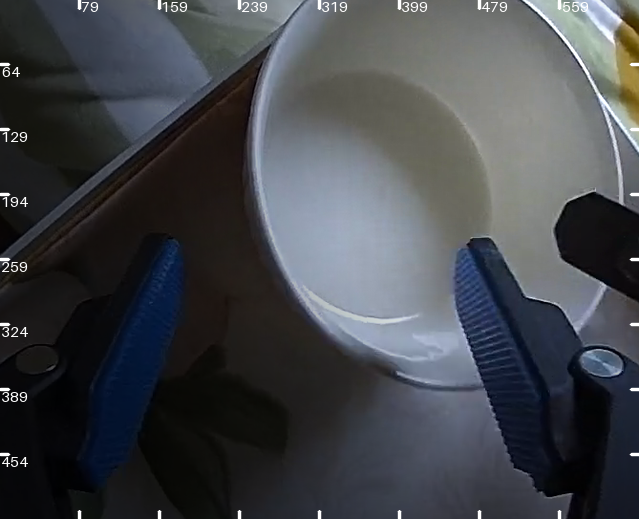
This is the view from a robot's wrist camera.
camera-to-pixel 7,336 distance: 13.6 centimeters
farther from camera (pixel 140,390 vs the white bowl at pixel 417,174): the white bowl at pixel 417,174
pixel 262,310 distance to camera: 16.9 centimeters
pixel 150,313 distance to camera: 9.8 centimeters
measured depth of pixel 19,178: 37.4 centimeters
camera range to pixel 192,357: 16.1 centimeters
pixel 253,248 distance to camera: 16.7 centimeters
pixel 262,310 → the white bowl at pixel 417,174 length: 6.0 centimeters
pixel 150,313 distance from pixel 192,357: 6.7 centimeters
